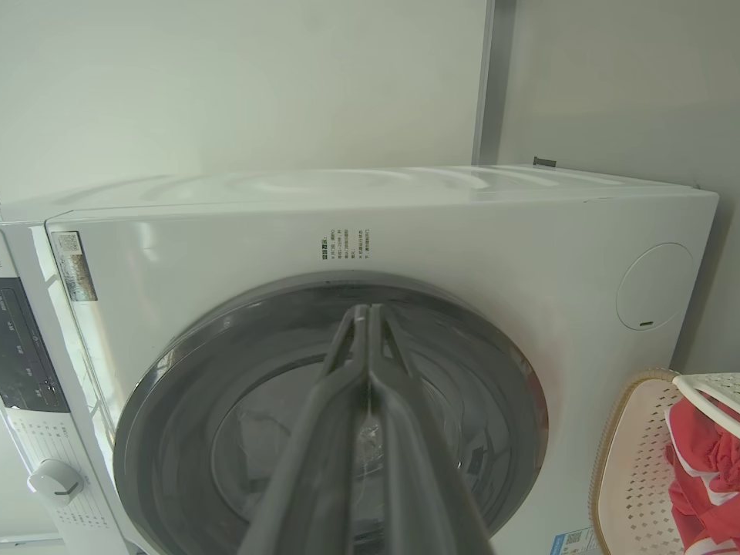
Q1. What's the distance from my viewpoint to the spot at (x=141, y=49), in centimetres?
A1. About 86.6 centimetres

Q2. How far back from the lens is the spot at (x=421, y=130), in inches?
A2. About 38.9 inches

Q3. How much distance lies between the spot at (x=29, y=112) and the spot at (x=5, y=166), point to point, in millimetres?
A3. About 142 millimetres

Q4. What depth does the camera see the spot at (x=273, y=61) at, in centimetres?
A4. About 89.7 centimetres

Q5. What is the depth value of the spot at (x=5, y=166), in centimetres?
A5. About 91.2 centimetres

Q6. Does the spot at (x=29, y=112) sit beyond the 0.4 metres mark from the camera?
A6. Yep

